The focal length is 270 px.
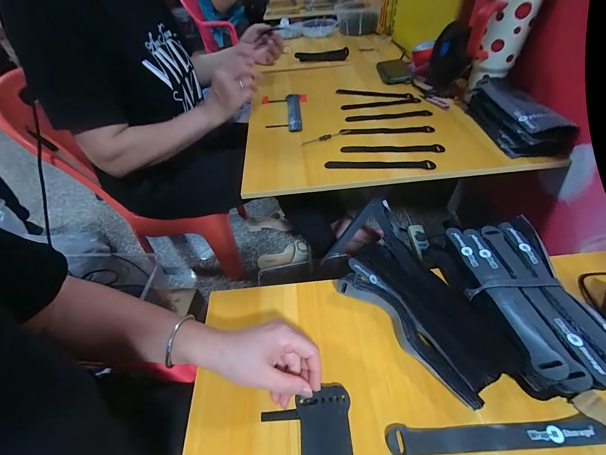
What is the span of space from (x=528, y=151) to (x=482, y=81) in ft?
0.890

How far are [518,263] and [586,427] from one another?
176 millimetres

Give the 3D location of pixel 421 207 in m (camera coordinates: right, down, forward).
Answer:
(0.519, -0.086, 1.191)

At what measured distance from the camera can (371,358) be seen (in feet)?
1.037

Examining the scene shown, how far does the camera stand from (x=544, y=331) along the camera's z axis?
0.977ft

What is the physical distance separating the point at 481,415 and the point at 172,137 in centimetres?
69.7

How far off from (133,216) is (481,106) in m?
1.012

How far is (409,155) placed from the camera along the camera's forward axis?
559 millimetres

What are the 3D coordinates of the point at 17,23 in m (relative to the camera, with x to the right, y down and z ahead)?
(-0.588, -0.421, 0.559)

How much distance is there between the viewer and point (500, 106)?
24.84 inches

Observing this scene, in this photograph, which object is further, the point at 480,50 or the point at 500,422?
the point at 480,50

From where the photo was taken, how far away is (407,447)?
26.1cm

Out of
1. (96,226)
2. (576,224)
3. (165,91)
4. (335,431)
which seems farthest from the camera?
(96,226)

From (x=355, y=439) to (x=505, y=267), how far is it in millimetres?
281

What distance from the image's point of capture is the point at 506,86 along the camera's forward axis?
73.0 cm

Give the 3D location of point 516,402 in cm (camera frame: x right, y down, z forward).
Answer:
(22.6, 18.4, 28.7)

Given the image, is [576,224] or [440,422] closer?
[440,422]

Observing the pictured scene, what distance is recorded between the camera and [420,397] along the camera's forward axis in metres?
0.289

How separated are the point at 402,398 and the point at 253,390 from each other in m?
0.160

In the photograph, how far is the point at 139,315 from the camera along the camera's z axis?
30.2cm

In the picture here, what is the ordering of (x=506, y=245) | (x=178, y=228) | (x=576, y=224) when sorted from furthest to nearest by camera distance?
(x=178, y=228), (x=576, y=224), (x=506, y=245)

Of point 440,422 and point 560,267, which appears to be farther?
point 560,267

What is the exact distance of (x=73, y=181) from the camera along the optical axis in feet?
5.809
